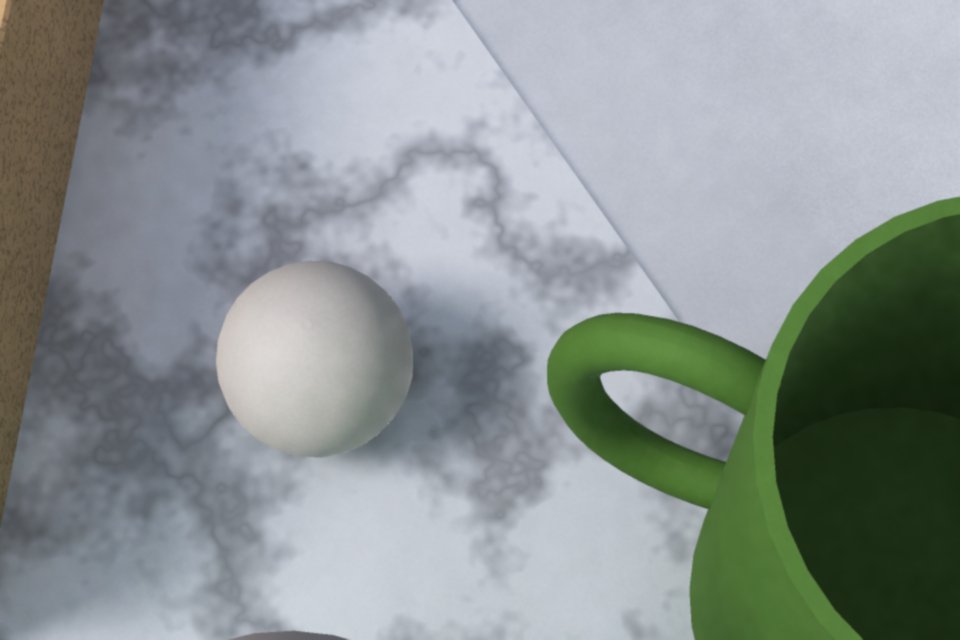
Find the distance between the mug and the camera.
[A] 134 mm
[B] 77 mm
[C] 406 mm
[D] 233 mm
C
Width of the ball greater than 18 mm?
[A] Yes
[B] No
A
